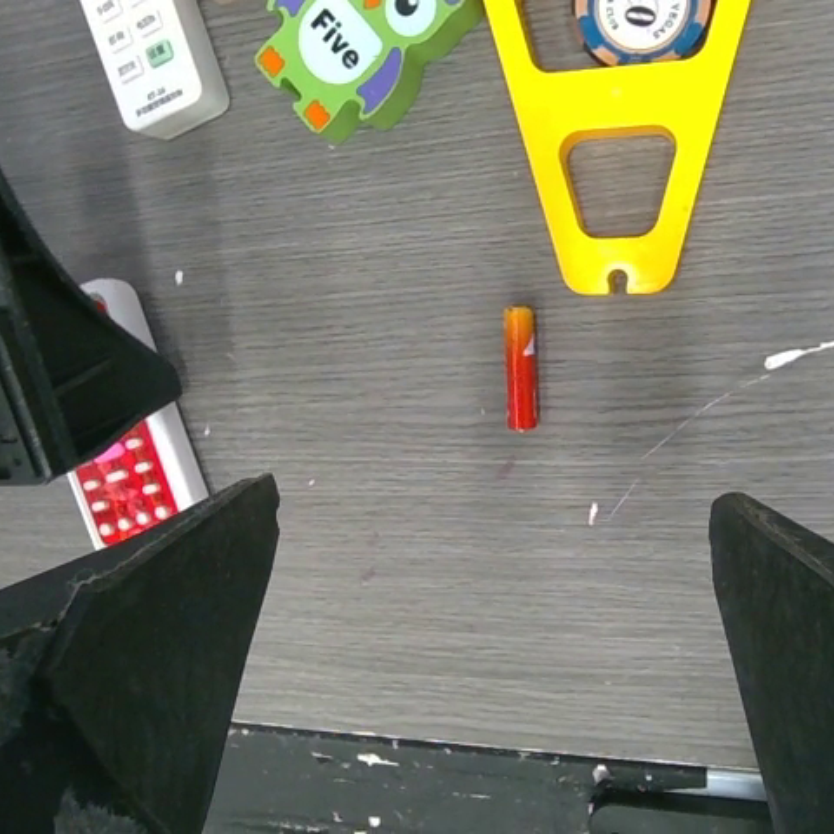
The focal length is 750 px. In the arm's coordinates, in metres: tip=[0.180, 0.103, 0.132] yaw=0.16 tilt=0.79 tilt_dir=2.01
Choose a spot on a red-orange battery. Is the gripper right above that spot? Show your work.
Red-orange battery: at (523, 395)
Spot straight below the gripper: (591, 424)
Error right in the picture ≈ -0.022 m
Error up in the picture ≈ 0.011 m
Picture right, in the arm's axes = (cos(yaw), sin(yaw)) = (cos(0.16), sin(0.16)) = (0.987, 0.159)
Picture up, in the arm's axes = (-sin(yaw), cos(yaw)) = (-0.159, 0.987)
Move = error right × picture right + error up × picture up = -0.022 × (0.987, 0.159) + 0.011 × (-0.159, 0.987) = (-0.023, 0.007) m
Goal = tip + move = (0.180, 0.103) + (-0.023, 0.007) = (0.157, 0.110) m
Length of the move = √((-0.023)² + 0.007²) = 0.024 m
Lined up (within 0.02 m)? 0.024 ≥ 0.02, so no
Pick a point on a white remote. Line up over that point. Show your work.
White remote: at (150, 33)
Spot straight below the gripper: (591, 424)
Error right in the picture ≈ -0.155 m
Error up in the picture ≈ 0.137 m
Picture right, in the arm's axes = (cos(yaw), sin(yaw)) = (cos(0.16), sin(0.16)) = (0.987, 0.159)
Picture up, in the arm's axes = (-sin(yaw), cos(yaw)) = (-0.159, 0.987)
Move = error right × picture right + error up × picture up = -0.155 × (0.987, 0.159) + 0.137 × (-0.159, 0.987) = (-0.175, 0.111) m
Goal = tip + move = (0.180, 0.103) + (-0.175, 0.111) = (0.005, 0.214) m
Length of the move = √((-0.175)² + 0.111²) = 0.207 m
Lined up to begin with (within 0.02 m)? 0.207 ≥ 0.02, so no
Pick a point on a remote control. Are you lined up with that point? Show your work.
Remote control: at (139, 485)
Spot straight below the gripper: (591, 424)
Error right in the picture ≈ -0.176 m
Error up in the picture ≈ -0.028 m
Picture right, in the arm's axes = (cos(yaw), sin(yaw)) = (cos(0.16), sin(0.16)) = (0.987, 0.159)
Picture up, in the arm's axes = (-sin(yaw), cos(yaw)) = (-0.159, 0.987)
Move = error right × picture right + error up × picture up = -0.176 × (0.987, 0.159) + (-0.028) × (-0.159, 0.987) = (-0.169, -0.056) m
Goal = tip + move = (0.180, 0.103) + (-0.169, -0.056) = (0.011, 0.047) m
Length of the move = √((-0.169)² + (-0.056)²) = 0.178 m
Lined up (within 0.02 m)? 0.178 ≥ 0.02, so no
